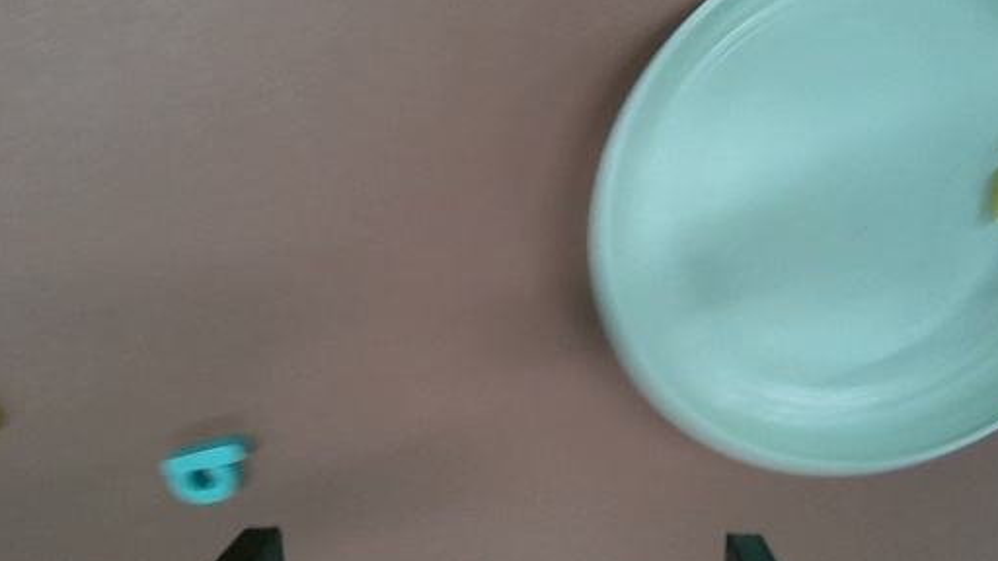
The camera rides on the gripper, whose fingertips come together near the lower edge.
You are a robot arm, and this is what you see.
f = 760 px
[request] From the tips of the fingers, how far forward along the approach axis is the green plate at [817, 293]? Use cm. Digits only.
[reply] 12.9
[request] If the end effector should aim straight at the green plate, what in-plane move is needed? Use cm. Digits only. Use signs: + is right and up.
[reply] [11.0, 3.8]
